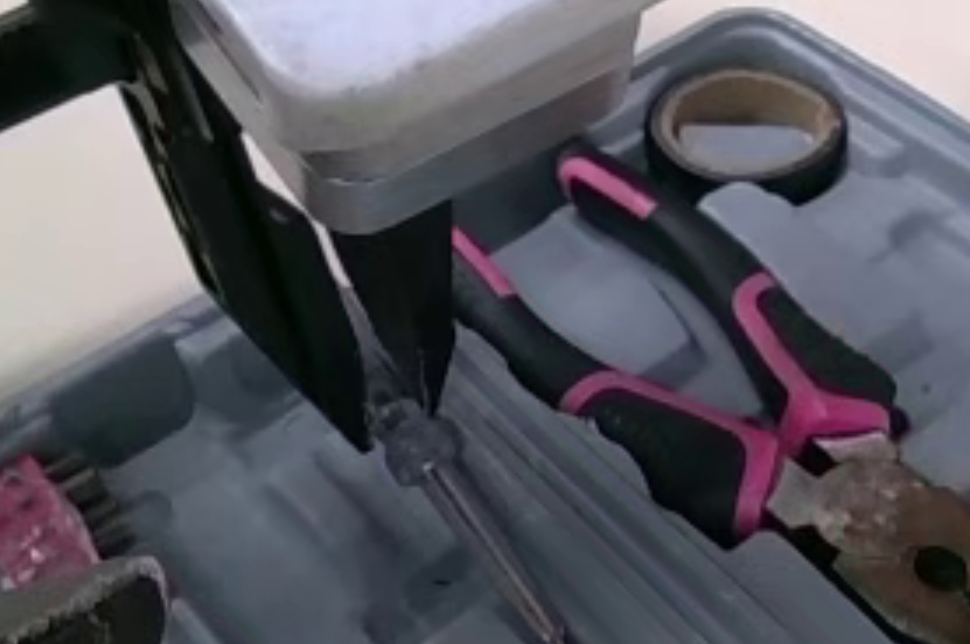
distance camera to the tape roll @ [723, 127]: 12 in
the pliers @ [824, 477] depth estimate: 9 in
